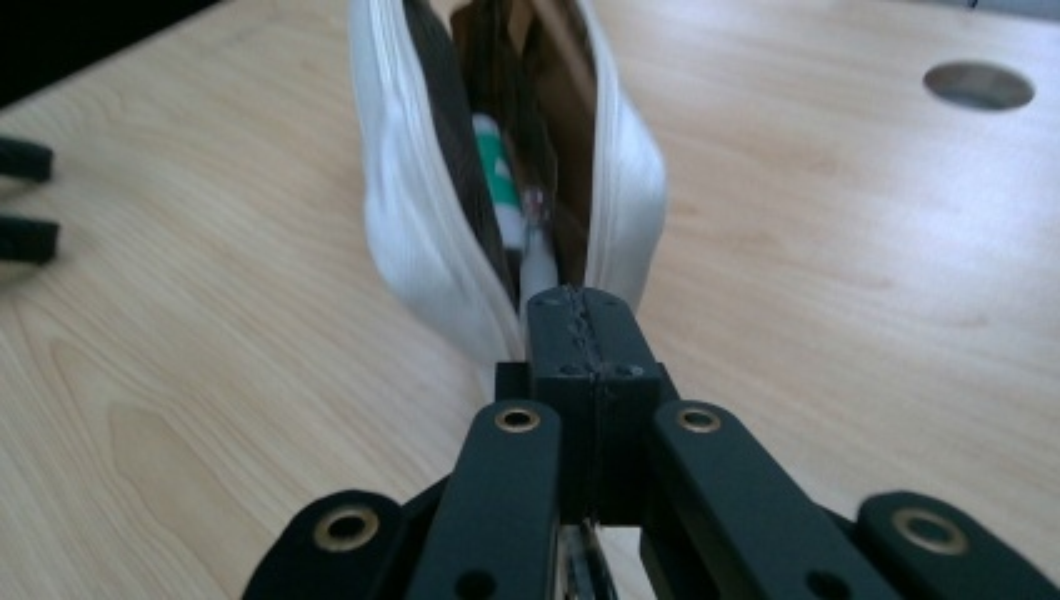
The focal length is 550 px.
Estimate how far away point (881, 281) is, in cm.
21.9
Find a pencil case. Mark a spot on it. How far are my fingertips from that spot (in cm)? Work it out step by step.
Where the fingertips would meet: at (571, 331), depth ~ 11.2 cm
Pencil case: at (421, 56), depth ~ 14.7 cm
Ahead = object depth - fingertip depth = 14.7 - 11.2 = 3.5 cm
Right of the fingertips ~ -3.8 cm
Down from the fingertips ~ -7.3 cm
Distance = sqrt(ahead**2 + right**2 + down**2) = sqrt(3.5**2 + (-3.8)**2 + (-7.3)**2) = 8.9 cm
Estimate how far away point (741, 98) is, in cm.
30.6
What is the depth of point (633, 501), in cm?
8.1
